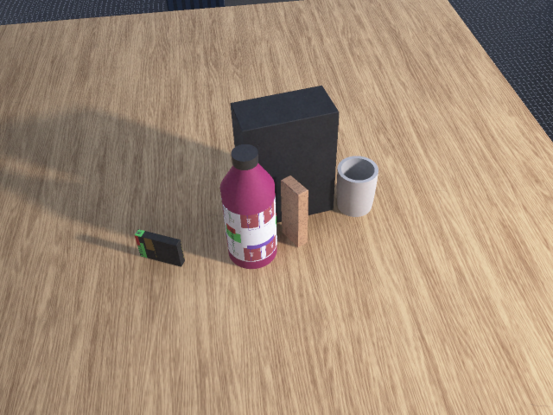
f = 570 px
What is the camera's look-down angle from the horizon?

approx. 45°

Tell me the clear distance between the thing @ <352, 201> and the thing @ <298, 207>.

approx. 3 inches

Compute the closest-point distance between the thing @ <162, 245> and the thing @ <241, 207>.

approx. 2 inches

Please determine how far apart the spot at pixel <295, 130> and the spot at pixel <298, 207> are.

approx. 4 inches

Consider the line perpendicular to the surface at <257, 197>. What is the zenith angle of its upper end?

approx. 61°

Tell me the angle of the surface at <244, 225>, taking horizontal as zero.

approx. 90°

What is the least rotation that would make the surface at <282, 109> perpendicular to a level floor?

approx. 90°

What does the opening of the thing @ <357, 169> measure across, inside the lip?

approx. 2 inches

